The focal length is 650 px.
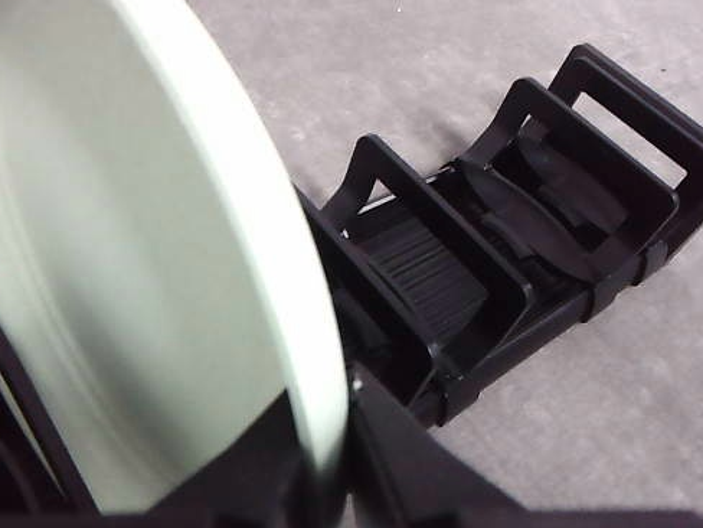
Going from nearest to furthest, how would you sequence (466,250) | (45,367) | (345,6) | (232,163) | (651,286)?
(232,163) < (45,367) < (466,250) < (651,286) < (345,6)

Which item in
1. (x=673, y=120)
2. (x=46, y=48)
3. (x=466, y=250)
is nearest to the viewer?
(x=46, y=48)

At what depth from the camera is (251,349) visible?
5.23 inches

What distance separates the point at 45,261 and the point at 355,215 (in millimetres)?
160

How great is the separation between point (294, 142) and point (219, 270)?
0.283 m

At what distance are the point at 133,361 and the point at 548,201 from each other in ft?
0.944

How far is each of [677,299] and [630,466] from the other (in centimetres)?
12.2

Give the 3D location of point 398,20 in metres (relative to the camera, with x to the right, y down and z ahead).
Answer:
(0.037, -0.194, 0.520)

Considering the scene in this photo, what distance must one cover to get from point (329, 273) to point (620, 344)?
184 millimetres

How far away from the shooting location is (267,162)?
9.2 centimetres

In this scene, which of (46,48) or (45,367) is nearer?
(46,48)

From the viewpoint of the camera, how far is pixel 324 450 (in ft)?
0.324

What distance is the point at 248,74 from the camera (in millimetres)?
437

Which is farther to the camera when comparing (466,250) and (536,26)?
(536,26)

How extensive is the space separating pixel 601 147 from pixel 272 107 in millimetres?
201

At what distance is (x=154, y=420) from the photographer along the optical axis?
0.181 meters

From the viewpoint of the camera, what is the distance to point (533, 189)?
1.312 feet

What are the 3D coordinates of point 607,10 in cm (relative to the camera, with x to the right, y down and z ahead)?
(23.4, -23.2, 60.6)

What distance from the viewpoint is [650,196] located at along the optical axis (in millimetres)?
327

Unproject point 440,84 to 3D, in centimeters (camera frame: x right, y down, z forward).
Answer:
(6.4, -13.1, 47.6)

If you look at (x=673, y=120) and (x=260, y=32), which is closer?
(x=673, y=120)

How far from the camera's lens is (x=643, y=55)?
56.7 cm

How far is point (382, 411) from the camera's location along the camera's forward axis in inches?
4.28
